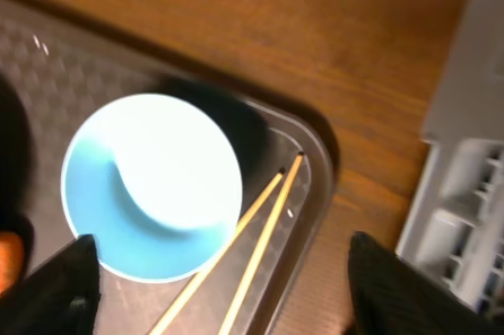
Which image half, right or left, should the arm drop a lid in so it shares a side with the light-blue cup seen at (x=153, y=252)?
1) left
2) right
1
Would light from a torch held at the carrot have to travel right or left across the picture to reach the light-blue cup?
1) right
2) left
1
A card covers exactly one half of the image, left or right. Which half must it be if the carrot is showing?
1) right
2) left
1
